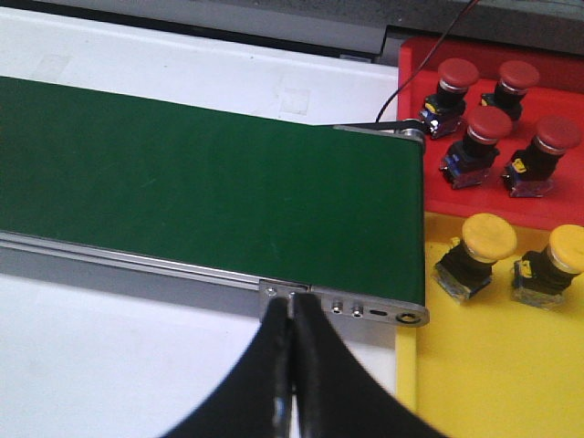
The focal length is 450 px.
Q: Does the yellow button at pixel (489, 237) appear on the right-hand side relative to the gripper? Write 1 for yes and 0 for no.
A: 1
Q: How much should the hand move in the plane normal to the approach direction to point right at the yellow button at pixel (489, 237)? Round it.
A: right: 14 cm; down: 6 cm
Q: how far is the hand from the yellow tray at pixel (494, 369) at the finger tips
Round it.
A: 28 cm
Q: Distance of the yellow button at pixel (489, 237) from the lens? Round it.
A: 31 cm
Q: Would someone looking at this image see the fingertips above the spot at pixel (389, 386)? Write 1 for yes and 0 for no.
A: 1
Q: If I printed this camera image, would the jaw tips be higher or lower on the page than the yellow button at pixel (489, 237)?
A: lower
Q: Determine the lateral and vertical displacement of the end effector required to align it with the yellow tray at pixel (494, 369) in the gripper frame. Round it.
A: right: 15 cm; down: 16 cm
